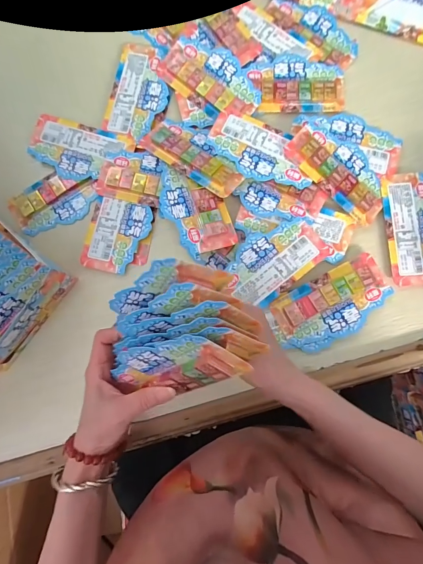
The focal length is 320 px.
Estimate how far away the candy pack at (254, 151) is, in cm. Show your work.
Opposite edges: (213, 124), (310, 186)
Physical span ≈ 15.1 cm
Span in pixels = √((310 - 213)² + (186 - 124)²) = 115 px
Depth = focal length × physical span / span in pixels = 320 × 15.1 / 115 = 42.0 cm
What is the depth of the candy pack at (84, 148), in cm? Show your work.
Opposite edges: (36, 123), (127, 150)
Physical span ≈ 13.0 cm
Span in pixels = √((127 - 36)² + (150 - 123)²) = 95 px
Depth = focal length × physical span / span in pixels = 320 × 13.0 / 95 = 43.8 cm
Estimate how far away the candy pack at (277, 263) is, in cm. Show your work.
Opposite edges: (232, 294), (320, 238)
Physical span ≈ 13.3 cm
Span in pixels = √((320 - 232)² + (294 - 238)²) = 104 px
Depth = focal length × physical span / span in pixels = 320 × 13.3 / 104 = 40.9 cm
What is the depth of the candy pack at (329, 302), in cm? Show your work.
Opposite edges: (277, 340), (387, 278)
Physical span ≈ 15.7 cm
Span in pixels = √((387 - 277)² + (340 - 278)²) = 126 px
Depth = focal length × physical span / span in pixels = 320 × 15.7 / 126 = 39.9 cm
